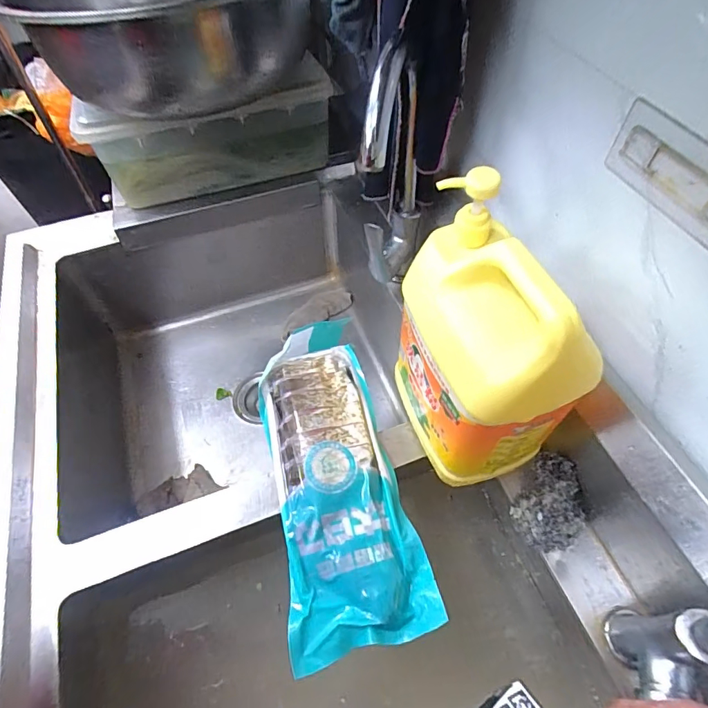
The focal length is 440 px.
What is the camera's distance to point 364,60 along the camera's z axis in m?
0.626

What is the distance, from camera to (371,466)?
528 millimetres

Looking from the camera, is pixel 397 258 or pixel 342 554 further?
pixel 397 258

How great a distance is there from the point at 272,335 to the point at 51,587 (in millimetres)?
606

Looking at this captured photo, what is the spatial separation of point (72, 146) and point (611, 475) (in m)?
1.215

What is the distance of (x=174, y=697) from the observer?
498 mm

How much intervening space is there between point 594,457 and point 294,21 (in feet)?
2.291

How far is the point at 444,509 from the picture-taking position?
0.618 m

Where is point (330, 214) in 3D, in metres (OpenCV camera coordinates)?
(-0.049, -0.284, 0.898)

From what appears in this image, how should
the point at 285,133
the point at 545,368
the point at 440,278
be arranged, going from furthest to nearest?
the point at 285,133 > the point at 440,278 > the point at 545,368

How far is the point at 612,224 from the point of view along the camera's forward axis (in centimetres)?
41.7

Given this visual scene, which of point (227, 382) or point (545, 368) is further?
point (227, 382)

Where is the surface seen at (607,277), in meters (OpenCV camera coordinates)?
(0.255, -0.077, 0.443)

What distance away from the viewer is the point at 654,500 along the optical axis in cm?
40.9

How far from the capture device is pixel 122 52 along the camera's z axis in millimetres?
562

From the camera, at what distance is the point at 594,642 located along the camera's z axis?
0.464 meters

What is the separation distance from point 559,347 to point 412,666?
45.9 centimetres

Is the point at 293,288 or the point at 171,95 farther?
the point at 293,288

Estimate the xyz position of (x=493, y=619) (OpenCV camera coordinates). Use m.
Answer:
(0.176, 0.335, 0.556)

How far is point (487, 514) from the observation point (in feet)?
1.985

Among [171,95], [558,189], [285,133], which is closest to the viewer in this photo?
[558,189]

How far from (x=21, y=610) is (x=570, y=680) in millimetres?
606

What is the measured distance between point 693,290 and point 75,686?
0.740 meters
